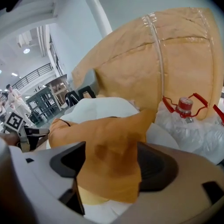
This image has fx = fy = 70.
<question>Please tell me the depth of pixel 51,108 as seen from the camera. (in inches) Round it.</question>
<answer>Estimated at 62 inches.</answer>
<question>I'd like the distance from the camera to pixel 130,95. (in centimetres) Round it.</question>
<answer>Depth: 59 centimetres.</answer>
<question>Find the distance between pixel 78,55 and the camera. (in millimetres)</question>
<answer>About 796 millimetres from the camera.</answer>
